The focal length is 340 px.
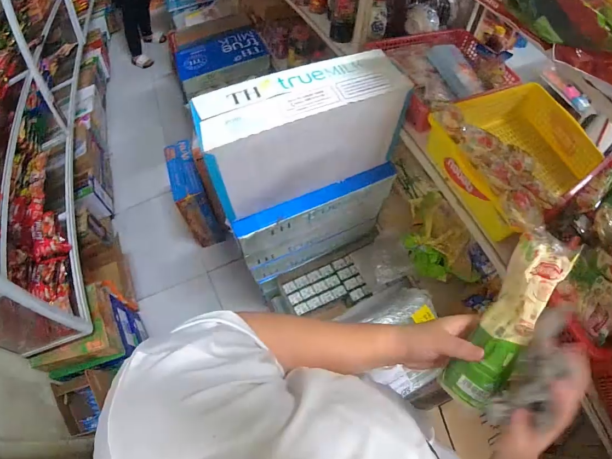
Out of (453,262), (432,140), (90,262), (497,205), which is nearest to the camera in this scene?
(497,205)

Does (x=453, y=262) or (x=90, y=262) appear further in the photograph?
(x=90, y=262)

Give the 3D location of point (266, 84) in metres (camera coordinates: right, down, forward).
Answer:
(-0.076, -0.256, 0.564)

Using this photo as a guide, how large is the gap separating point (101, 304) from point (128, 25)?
7.374 ft

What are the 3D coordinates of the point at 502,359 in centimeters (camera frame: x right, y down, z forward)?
(18.6, 13.8, 27.6)

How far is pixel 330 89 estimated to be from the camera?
1.826ft

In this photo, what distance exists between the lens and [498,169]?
0.448 metres

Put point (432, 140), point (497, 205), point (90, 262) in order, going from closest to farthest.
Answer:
point (497, 205)
point (432, 140)
point (90, 262)

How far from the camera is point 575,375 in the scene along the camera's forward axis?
0.201m

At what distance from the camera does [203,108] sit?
0.537 m

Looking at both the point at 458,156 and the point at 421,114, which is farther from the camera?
the point at 421,114

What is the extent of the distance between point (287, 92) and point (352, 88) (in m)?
0.117

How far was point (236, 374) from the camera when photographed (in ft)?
0.738

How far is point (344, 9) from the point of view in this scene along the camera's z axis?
28.98 inches

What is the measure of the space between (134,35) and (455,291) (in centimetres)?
279.6

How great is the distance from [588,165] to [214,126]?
0.870 meters

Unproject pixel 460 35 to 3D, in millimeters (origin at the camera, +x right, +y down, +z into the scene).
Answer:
(450, -570, 798)

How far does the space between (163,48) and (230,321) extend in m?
2.713

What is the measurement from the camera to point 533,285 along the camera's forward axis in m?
0.264

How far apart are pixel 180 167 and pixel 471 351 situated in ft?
3.954

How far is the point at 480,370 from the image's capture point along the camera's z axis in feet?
0.941

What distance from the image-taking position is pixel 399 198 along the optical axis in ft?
3.270
